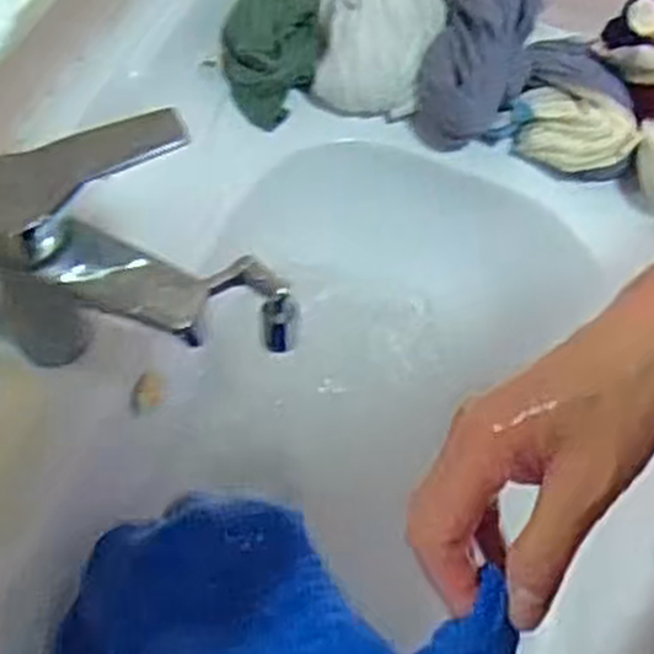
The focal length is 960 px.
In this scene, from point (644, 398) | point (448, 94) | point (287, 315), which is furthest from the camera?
point (448, 94)

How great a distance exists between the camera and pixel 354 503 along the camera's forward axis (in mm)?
760

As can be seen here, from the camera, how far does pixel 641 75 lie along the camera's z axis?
728 mm

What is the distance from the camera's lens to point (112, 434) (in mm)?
668

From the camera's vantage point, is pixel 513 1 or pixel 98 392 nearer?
pixel 98 392

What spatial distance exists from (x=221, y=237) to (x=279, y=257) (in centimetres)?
5.0

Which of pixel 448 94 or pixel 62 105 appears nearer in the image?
pixel 62 105

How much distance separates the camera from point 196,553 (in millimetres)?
583

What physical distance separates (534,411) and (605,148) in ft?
1.332

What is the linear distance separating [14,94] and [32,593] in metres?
0.316

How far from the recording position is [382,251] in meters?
0.793

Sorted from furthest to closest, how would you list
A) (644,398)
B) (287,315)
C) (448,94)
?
(448,94) → (287,315) → (644,398)

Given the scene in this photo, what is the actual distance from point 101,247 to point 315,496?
29.1 cm

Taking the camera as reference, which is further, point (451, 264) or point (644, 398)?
point (451, 264)

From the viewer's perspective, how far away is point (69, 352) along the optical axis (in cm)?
65.3

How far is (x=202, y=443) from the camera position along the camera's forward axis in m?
0.740

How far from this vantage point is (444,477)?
0.390m

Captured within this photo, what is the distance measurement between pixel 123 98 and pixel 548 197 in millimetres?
348

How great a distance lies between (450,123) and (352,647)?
0.413 m

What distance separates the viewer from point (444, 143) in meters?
0.763

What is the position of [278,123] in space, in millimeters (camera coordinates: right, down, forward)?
(-39, -166, 765)

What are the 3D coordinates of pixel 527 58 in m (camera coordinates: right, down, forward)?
(0.161, -0.214, 0.747)

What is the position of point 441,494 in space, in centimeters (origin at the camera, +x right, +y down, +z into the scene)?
(4.4, 6.2, 38.8)
